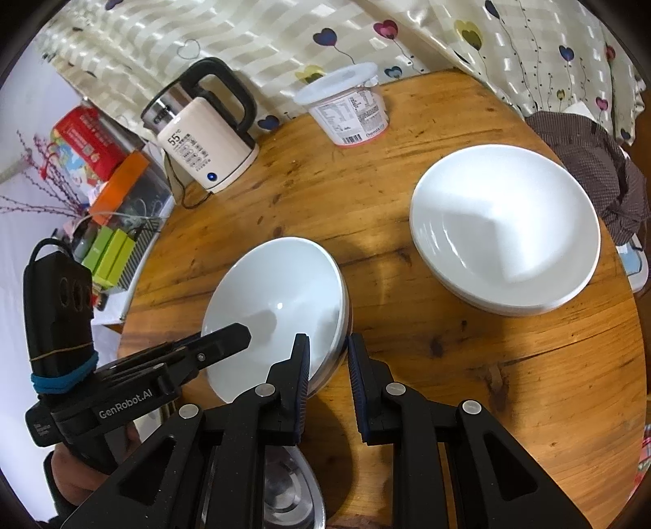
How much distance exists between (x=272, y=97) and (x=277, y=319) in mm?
481

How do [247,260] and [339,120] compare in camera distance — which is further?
[339,120]

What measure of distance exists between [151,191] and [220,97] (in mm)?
469

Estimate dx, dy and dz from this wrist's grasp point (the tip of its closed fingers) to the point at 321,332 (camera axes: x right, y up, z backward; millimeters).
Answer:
(-4, 0, -30)

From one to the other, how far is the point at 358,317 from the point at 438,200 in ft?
0.328

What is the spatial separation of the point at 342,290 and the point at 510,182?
128 mm

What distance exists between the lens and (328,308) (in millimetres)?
159

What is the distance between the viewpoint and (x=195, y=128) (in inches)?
13.38

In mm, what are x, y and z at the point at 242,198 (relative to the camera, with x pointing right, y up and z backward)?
(-133, 126, -376)

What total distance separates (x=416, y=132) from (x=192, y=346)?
31.8cm

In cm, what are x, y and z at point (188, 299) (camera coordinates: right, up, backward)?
(-19.2, -3.3, -31.4)

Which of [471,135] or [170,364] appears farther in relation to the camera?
[471,135]

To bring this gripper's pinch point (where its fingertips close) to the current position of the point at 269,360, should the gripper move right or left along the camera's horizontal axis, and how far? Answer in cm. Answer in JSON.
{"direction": "left", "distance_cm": 4.1}

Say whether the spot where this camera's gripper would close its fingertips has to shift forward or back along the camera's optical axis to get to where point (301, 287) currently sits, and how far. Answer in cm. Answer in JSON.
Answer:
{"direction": "forward", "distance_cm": 4.7}

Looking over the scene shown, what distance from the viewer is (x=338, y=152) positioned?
309mm

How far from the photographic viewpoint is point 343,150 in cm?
30.7

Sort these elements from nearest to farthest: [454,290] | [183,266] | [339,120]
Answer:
[454,290], [339,120], [183,266]

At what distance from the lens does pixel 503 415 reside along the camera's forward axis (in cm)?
10.2

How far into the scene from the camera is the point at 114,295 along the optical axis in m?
0.593

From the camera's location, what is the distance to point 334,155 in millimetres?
311

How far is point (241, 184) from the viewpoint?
408 millimetres

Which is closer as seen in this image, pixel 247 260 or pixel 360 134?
pixel 247 260

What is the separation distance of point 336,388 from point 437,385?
6.9 cm

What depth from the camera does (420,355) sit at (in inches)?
5.80

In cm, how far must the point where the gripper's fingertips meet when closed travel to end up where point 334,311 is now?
2.9

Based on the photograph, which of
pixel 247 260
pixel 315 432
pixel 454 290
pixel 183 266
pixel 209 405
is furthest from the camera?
pixel 183 266

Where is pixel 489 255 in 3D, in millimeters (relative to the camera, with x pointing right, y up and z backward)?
(102, 13, -130)
